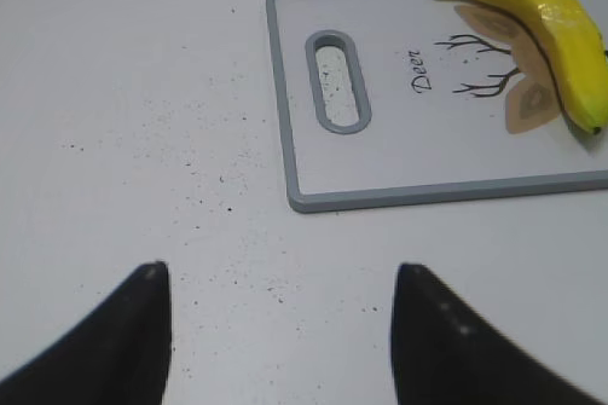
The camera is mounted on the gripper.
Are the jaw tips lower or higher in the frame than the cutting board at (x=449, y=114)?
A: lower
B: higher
A: lower
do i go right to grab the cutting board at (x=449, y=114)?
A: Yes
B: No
A: Yes
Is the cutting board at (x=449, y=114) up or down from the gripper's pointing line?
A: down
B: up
A: down
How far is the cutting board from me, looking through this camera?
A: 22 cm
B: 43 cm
B: 43 cm
